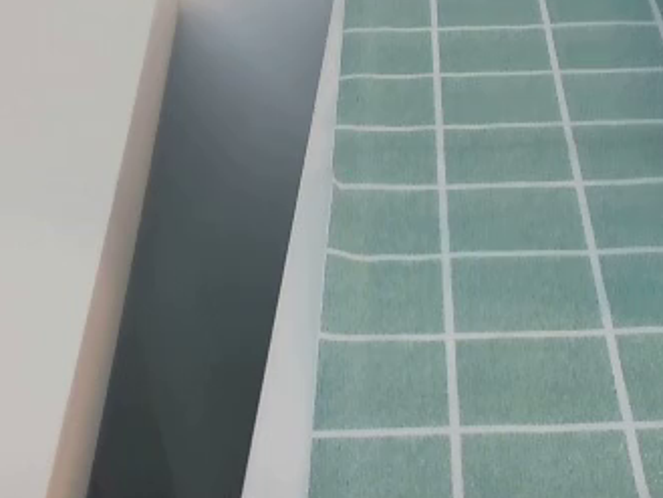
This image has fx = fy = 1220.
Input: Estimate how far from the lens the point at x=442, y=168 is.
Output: I'd say 447 mm.
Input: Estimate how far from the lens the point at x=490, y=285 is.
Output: I'd say 388 mm.
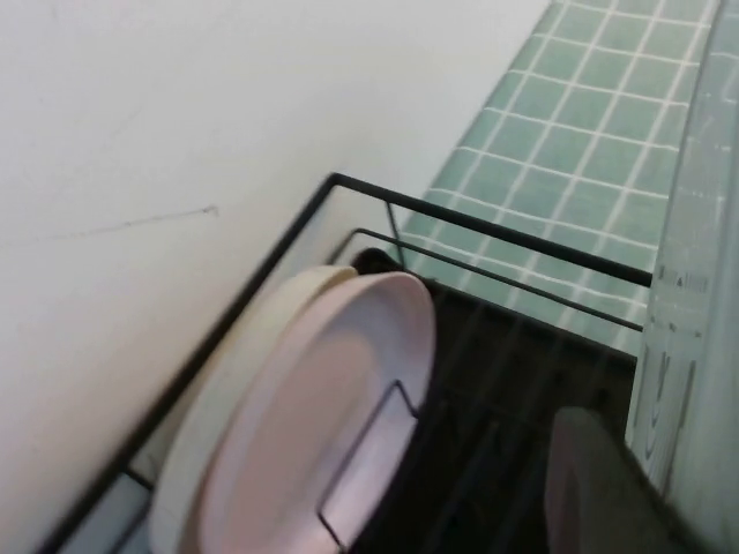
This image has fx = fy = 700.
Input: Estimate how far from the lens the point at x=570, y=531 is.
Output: I'd say 98 mm.
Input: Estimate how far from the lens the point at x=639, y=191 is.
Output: I'd say 544 mm.
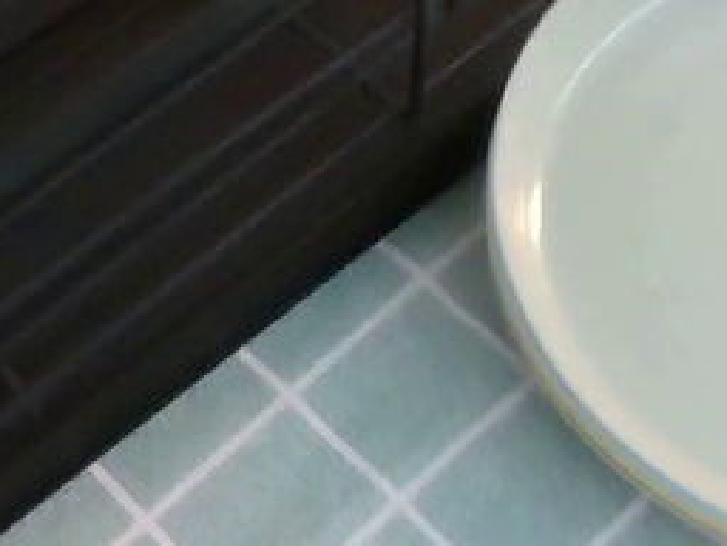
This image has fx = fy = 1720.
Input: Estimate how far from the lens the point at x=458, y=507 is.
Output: I'd say 427 mm.
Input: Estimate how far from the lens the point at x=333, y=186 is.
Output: I'd say 460 mm.
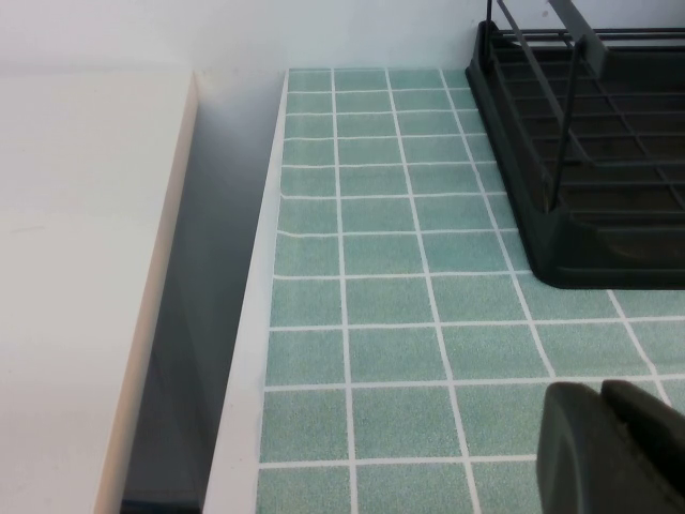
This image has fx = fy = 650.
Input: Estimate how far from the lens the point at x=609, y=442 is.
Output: I'd say 90 mm.
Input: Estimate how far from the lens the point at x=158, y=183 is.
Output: I'd say 457 mm.
